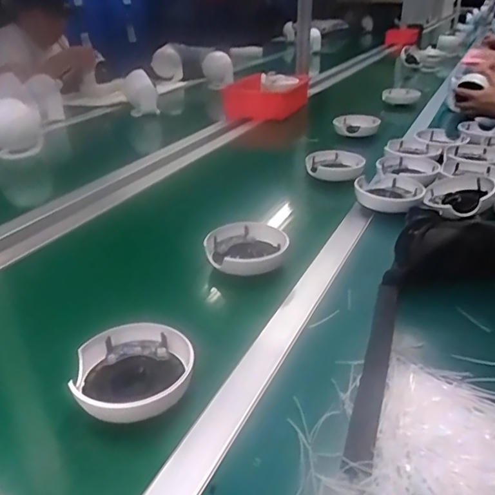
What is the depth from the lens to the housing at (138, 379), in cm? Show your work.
Edge pixels: (68, 381), (190, 381)
True size across the view ≈ 12.2 cm
Size in the image = 190 − 68 = 122 px
Focal length ≈ 490 px
Depth = focal length × true size / size in the image = 490 × 12.2 / 122 = 49.0 cm
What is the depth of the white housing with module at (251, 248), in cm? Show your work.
Edge pixels: (203, 243), (289, 243)
True size across the view ≈ 12.3 cm
Size in the image = 289 − 203 = 86 px
Depth = focal length × true size / size in the image = 490 × 12.3 / 86 = 70.1 cm
